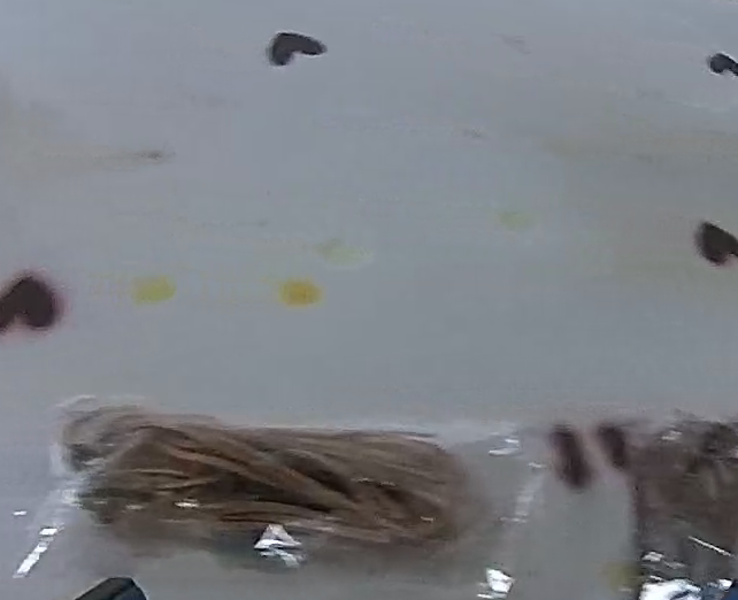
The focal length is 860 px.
Point (504, 381) or the table located at (435, 146): which one is farther away from the camera?
Options: point (504, 381) | the table located at (435, 146)
the table located at (435, 146)
Point (404, 35) or point (283, 345): which one is farther away from the camera?
Options: point (404, 35) | point (283, 345)
point (404, 35)
Point (431, 376) or point (731, 230): which one is farther away from the camera?
Options: point (731, 230) | point (431, 376)
point (731, 230)
Measure how far the table located at (435, 146) and point (439, 114) are from each other.
2.6 cm
What's the depth to point (262, 51)?
Options: 21.8 cm | 41.7 cm
41.7 cm
